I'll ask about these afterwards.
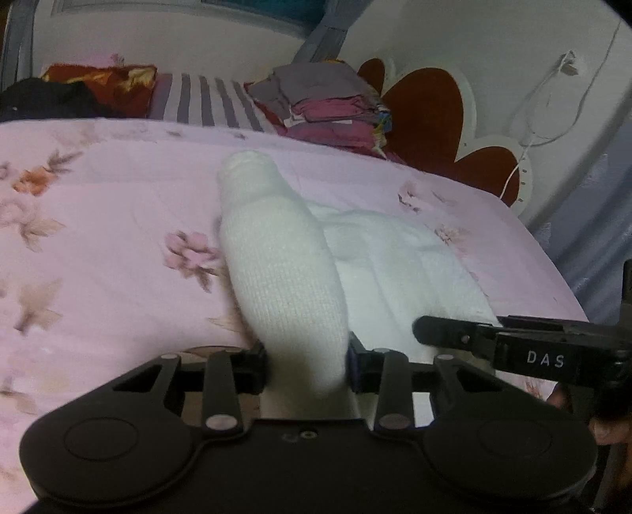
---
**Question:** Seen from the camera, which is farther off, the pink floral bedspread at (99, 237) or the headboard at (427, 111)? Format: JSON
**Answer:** {"estimate": "headboard"}

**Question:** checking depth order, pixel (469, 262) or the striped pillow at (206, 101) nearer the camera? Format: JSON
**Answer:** {"estimate": "pixel (469, 262)"}

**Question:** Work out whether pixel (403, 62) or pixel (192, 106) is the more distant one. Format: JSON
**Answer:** {"estimate": "pixel (403, 62)"}

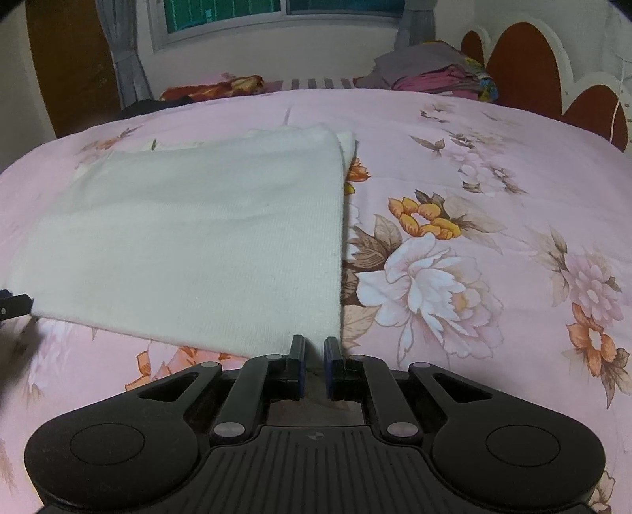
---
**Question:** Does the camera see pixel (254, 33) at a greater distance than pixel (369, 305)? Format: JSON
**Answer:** {"estimate": true}

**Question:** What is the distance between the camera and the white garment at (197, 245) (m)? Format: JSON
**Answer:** {"estimate_m": 0.208}

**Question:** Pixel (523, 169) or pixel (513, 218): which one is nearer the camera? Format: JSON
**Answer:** {"estimate": "pixel (513, 218)"}

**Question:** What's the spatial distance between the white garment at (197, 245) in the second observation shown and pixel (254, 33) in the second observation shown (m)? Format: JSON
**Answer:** {"estimate_m": 1.829}

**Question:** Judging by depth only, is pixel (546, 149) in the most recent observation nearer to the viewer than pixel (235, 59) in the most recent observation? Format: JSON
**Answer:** {"estimate": true}

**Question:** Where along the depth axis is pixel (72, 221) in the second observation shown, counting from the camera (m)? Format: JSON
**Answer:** {"estimate_m": 0.243}

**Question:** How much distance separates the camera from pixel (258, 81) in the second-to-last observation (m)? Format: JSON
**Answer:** {"estimate_m": 1.476}

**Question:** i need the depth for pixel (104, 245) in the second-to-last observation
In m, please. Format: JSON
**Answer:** {"estimate_m": 0.192}

